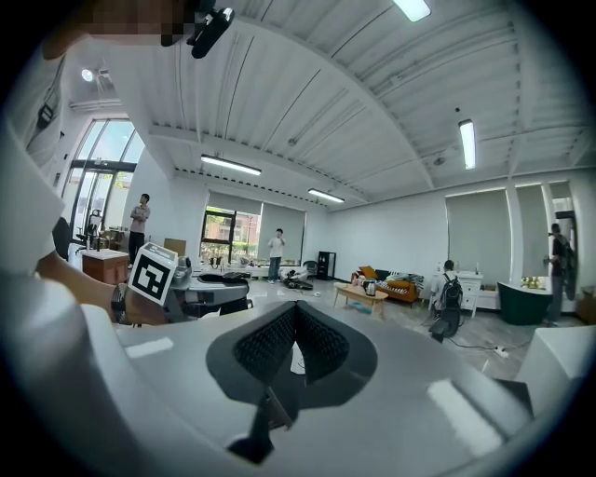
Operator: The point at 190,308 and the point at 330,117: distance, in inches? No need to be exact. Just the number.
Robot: 90
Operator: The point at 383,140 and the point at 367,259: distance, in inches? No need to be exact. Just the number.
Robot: 130
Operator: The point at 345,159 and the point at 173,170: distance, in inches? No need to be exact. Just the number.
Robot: 174
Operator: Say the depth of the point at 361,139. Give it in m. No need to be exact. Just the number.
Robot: 1.88
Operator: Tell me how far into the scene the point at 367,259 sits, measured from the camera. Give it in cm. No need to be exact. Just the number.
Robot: 406
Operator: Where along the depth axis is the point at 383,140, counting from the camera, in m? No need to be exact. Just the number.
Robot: 1.79
